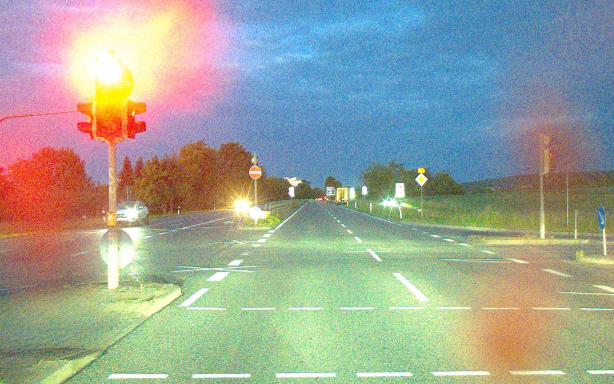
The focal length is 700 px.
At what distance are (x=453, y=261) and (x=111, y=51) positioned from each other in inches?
403

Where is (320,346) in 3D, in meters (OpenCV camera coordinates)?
(0.14, 1.54, 7.33)

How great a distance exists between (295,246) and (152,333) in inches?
592

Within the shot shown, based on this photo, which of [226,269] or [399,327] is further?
[226,269]

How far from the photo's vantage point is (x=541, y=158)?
25656mm

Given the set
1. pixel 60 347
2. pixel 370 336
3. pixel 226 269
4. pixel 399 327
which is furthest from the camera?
pixel 226 269

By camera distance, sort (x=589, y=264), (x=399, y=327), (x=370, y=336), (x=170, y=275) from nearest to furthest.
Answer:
(x=370, y=336) → (x=399, y=327) → (x=170, y=275) → (x=589, y=264)

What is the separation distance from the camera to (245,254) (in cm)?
1951

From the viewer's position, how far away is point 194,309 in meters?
9.75

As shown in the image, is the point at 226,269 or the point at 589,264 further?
the point at 589,264

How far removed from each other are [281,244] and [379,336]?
1649 centimetres

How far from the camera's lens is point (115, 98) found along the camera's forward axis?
10.4 metres

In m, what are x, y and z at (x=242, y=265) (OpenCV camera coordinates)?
(-1.51, 1.63, 16.33)

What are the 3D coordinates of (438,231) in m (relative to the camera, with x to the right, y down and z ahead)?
(6.34, 1.80, 33.55)

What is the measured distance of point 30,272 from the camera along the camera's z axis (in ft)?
51.9

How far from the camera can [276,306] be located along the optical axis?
1010cm

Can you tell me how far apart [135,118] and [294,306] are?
369cm

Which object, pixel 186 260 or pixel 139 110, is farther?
pixel 186 260

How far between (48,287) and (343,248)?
10669 mm

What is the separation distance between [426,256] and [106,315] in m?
11.6

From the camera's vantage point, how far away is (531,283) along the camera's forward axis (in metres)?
13.0

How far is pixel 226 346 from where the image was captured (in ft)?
24.0

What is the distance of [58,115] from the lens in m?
35.6
